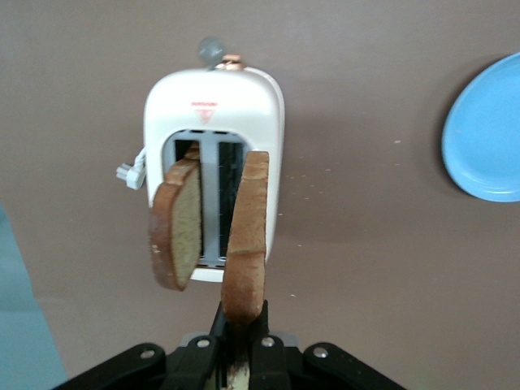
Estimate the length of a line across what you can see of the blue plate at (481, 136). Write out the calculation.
True span ≈ 17.1 cm
Opposite edges: (481, 73), (481, 197)
Span in the image = 197 - 73 = 124 px
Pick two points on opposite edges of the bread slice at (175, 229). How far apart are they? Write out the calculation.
True span ≈ 11.0 cm
Opposite edges: (175, 162), (175, 288)
Span in the image = 288 - 162 = 126 px
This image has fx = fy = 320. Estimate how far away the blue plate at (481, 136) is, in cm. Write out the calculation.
Distance = focal length × true span / span in the image = 320 × 17.1 / 124 = 44.1 cm
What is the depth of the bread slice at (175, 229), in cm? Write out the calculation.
Distance = focal length × true span / span in the image = 320 × 11.0 / 126 = 27.9 cm
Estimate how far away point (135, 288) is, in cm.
56.6
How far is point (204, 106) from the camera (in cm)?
27.6
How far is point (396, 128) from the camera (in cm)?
43.6
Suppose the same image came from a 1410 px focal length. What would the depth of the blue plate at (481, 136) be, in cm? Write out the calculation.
Distance = focal length × true span / span in the image = 1410 × 17.1 / 124 = 194.4 cm
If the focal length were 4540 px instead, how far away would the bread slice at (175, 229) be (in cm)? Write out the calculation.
Distance = focal length × true span / span in the image = 4540 × 11.0 / 126 = 396.3 cm
